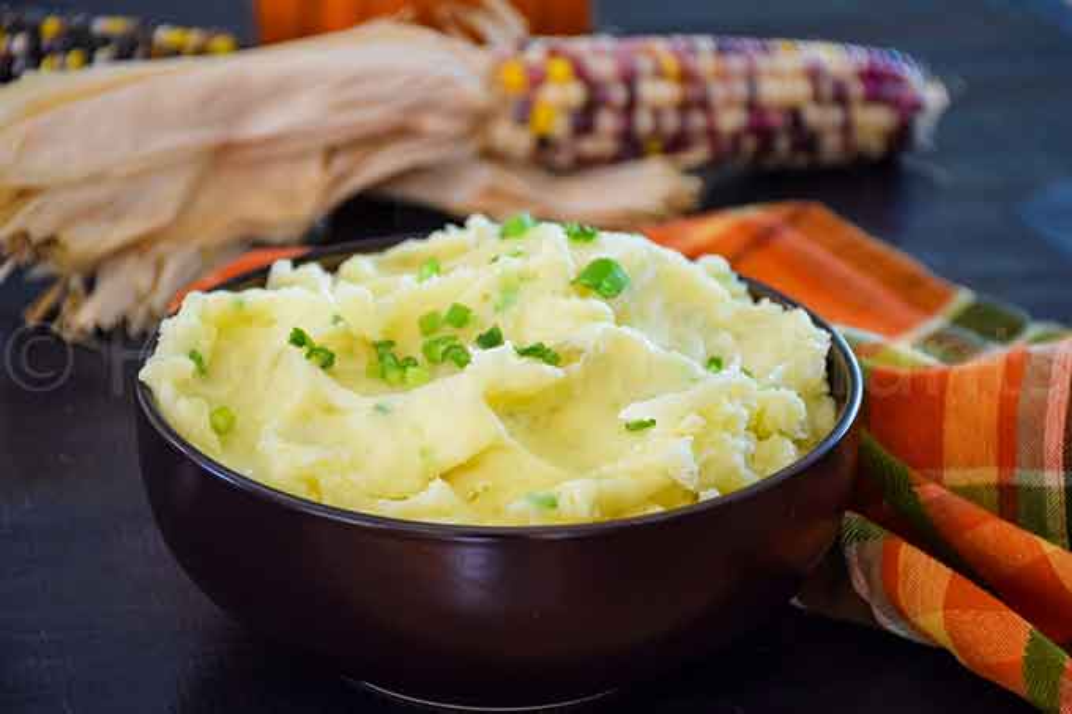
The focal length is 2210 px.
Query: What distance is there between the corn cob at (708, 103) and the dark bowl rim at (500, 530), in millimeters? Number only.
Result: 374
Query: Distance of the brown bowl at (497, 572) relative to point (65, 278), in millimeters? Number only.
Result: 302
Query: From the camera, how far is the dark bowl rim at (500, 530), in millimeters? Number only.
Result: 442
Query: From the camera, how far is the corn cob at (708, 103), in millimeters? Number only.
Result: 787
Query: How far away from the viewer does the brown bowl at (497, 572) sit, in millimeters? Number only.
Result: 444
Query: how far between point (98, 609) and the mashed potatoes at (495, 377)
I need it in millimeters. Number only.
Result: 118
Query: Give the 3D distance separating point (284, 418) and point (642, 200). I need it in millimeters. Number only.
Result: 303
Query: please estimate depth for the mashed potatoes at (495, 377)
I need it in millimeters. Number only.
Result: 478
